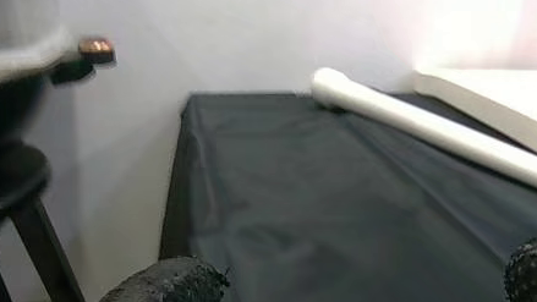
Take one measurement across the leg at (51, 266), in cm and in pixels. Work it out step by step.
True span ≈ 3.9 cm
Edge pixels: (38, 273), (66, 259)
Apparent span = √((66 − 38)² + (273 − 259)²) = 31 px
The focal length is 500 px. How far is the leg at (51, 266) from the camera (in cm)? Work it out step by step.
Distance = focal length × true span ÷ apparent span = 500 × 3.9 ÷ 31 = 62.9 cm
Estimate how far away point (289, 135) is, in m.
0.536
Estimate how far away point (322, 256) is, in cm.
30.9
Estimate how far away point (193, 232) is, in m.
0.331
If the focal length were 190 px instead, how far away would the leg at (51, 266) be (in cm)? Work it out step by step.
Distance = focal length × true span ÷ apparent span = 190 × 3.9 ÷ 31 = 23.9 cm
